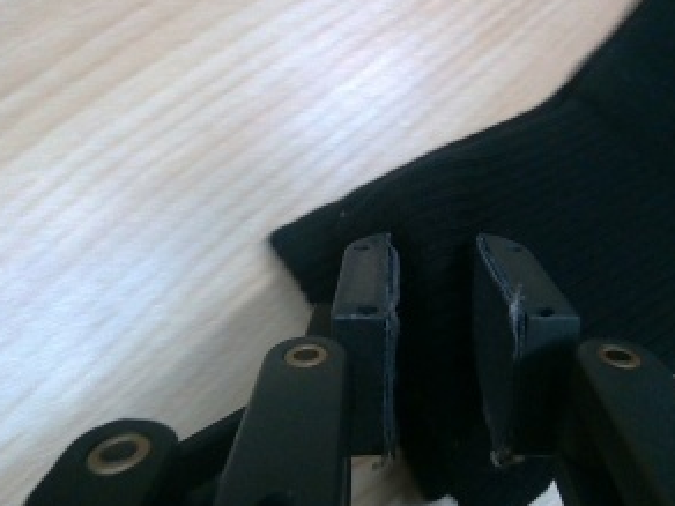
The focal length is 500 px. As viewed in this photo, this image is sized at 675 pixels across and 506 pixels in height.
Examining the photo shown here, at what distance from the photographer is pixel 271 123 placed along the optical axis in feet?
0.45

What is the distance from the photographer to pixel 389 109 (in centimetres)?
14.1

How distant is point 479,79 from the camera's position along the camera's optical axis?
5.79 inches

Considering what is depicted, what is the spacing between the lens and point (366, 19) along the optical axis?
0.494 ft

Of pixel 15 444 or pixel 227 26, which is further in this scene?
pixel 227 26

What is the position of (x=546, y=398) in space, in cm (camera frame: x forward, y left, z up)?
(7.1, -3.1, -2.2)

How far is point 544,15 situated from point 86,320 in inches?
6.30

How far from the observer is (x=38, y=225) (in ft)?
0.41

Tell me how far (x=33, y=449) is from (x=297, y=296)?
2.46 inches

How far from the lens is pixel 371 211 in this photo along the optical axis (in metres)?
0.10

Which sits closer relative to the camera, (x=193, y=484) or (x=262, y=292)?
(x=193, y=484)

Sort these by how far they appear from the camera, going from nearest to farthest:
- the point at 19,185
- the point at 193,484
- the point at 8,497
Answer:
the point at 193,484 → the point at 8,497 → the point at 19,185

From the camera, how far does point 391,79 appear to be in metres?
0.14

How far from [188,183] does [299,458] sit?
9.2 centimetres

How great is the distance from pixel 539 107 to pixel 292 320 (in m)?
0.10

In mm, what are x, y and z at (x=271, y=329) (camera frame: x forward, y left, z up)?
(119, 15, -18)

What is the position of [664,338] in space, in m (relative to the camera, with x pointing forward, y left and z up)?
(0.111, -0.077, -0.020)

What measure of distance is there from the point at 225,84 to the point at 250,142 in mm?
19

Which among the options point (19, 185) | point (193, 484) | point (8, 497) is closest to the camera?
point (193, 484)

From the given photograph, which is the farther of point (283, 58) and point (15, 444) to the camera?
point (283, 58)

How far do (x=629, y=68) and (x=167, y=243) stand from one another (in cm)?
14.0

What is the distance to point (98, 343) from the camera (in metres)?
0.12

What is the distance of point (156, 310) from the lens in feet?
0.39
